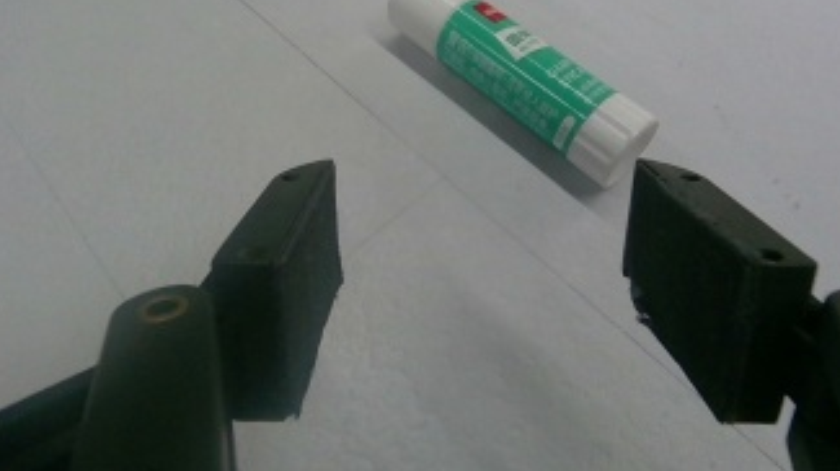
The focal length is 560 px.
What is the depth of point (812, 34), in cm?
21.3
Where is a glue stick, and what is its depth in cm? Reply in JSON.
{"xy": [585, 117], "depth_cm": 16.1}
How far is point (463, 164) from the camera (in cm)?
18.0
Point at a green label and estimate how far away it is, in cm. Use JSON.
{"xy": [497, 55], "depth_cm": 17.4}
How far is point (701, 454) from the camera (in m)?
0.14
